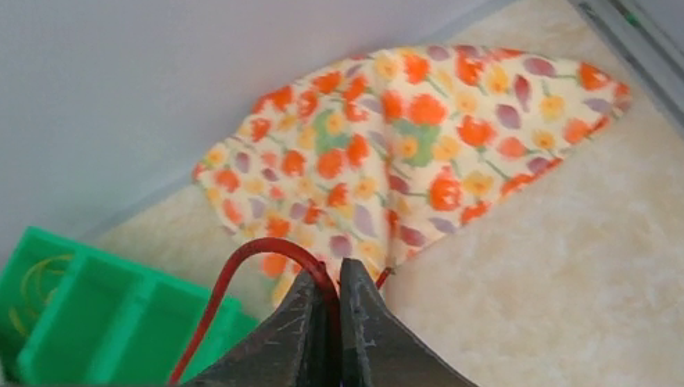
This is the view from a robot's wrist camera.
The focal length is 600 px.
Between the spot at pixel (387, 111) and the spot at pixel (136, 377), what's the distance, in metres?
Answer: 0.378
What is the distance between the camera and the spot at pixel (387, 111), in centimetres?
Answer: 64.6
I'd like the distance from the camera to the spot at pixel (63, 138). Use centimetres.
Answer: 71.9
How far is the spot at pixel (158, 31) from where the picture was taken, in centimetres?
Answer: 64.2
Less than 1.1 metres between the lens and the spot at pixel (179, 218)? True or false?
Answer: True
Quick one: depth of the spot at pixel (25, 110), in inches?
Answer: 26.5
